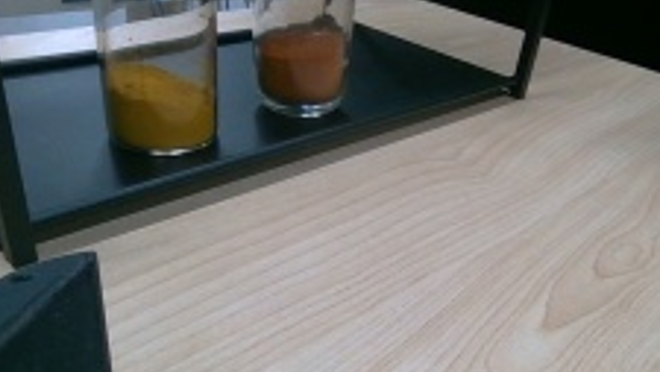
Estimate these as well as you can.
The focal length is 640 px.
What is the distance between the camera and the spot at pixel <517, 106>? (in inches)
20.7 in

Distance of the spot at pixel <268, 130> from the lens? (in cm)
41.2 cm

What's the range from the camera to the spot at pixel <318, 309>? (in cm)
27.4 cm

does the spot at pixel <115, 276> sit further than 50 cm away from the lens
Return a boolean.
false

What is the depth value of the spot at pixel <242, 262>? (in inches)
11.8 in

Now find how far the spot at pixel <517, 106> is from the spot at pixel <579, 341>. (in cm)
29.2 cm

